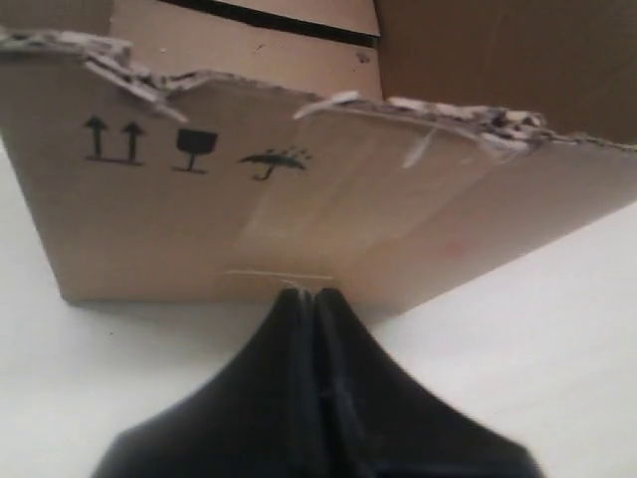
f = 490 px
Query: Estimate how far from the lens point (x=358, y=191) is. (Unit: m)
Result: About 0.151m.
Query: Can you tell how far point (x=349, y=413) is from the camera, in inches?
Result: About 2.6in.
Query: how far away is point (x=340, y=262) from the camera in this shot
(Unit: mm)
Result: About 217mm.
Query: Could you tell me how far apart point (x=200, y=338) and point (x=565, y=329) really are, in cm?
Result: About 24.9cm.
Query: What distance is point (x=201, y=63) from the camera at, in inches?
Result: About 13.0in.
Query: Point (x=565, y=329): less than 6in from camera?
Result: No.
